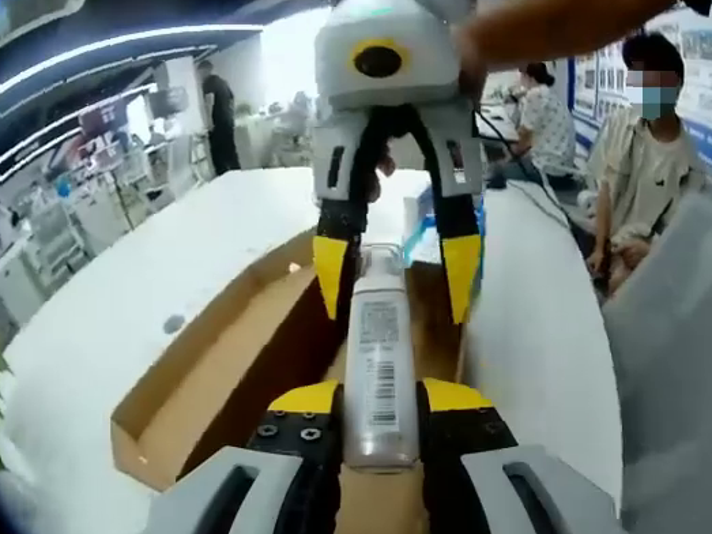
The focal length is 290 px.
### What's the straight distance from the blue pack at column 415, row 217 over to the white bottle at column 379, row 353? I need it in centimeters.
42.5 cm

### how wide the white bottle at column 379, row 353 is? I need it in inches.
1.0 in

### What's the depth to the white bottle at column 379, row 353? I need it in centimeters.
10.7 cm

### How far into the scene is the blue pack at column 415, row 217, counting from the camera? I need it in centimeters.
51.4 cm

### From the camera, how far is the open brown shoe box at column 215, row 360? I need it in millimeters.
254 mm

